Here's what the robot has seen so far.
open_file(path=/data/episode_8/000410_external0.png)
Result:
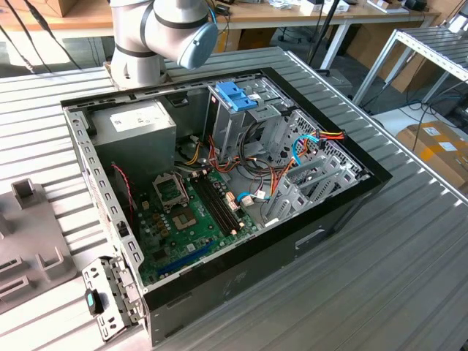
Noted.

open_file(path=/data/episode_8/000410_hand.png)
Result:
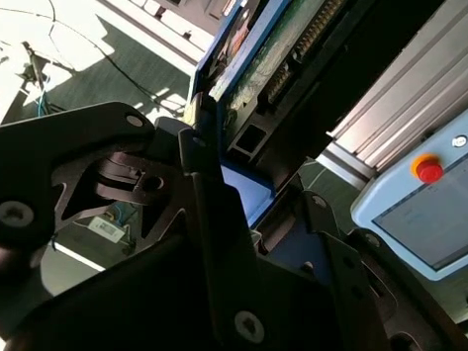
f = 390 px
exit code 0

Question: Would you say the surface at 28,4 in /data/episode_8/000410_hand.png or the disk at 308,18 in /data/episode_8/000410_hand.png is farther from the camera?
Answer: the surface at 28,4 in /data/episode_8/000410_hand.png

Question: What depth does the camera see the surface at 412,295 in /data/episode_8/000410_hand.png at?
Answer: 11.6 centimetres

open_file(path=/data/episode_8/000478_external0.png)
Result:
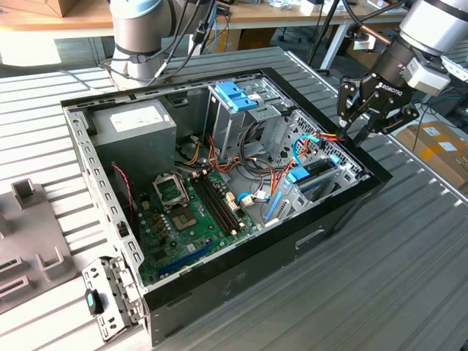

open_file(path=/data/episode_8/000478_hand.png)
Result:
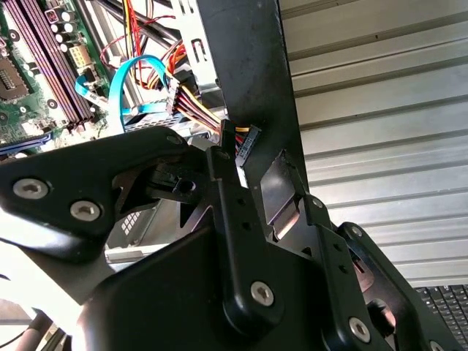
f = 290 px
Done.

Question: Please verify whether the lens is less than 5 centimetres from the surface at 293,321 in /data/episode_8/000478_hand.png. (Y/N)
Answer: N

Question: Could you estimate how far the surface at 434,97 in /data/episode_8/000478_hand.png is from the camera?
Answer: 30.1 centimetres

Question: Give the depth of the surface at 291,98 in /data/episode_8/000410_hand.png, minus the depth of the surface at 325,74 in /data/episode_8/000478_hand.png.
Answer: -18.3 centimetres

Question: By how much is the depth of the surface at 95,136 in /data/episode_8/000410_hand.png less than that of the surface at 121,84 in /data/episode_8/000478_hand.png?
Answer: 6.2 centimetres

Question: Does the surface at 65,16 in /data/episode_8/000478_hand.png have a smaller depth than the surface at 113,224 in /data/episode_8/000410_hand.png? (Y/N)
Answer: Y

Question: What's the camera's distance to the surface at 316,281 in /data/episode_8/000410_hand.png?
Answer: 9.4 centimetres

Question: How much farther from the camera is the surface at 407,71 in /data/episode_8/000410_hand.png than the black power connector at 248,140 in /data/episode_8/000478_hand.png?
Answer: 33.2 centimetres

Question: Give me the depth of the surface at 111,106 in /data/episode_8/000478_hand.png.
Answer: 15.4 centimetres

